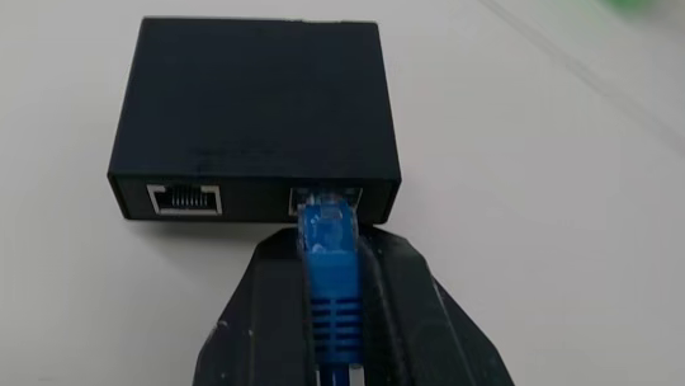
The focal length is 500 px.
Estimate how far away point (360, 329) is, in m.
0.080
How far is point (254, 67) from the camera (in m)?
0.100
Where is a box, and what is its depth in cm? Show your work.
Location: (258, 103)
Endpoints: (119, 118), (392, 123)
Apparent span = sqrt((392 - 119)**2 + (123 - 118)**2) = 273 px
Actual span ~ 5.2 cm
Depth = focal length * actual span / apparent span = 500 * 5.2 / 273 = 9.5 cm
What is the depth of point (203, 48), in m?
0.103
